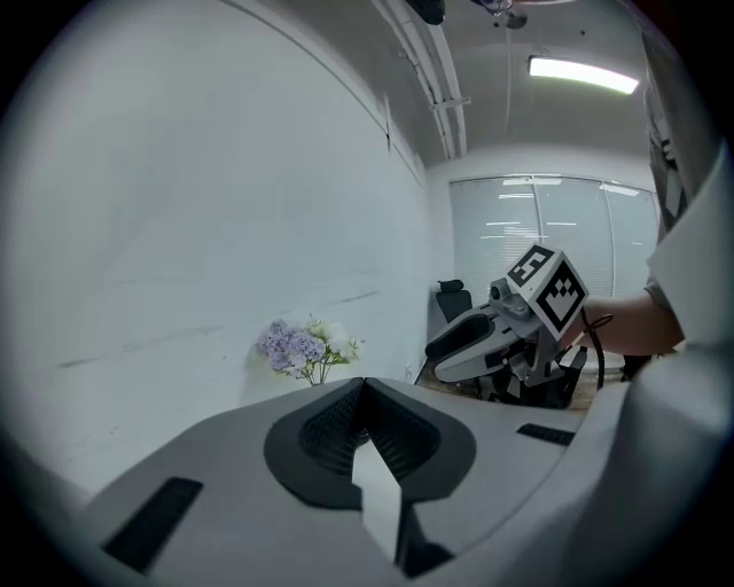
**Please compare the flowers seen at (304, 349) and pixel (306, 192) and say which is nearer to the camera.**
The nearer one is the flowers seen at (304, 349).

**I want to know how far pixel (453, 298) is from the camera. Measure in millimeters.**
About 1753 mm.

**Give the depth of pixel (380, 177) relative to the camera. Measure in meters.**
The camera is 0.829 m from pixel (380, 177).

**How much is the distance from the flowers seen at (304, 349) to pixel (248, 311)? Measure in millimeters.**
Around 167 mm, point to point.

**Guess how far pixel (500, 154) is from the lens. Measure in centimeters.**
The depth is 140.8 cm.

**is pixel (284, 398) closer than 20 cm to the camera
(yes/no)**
Yes

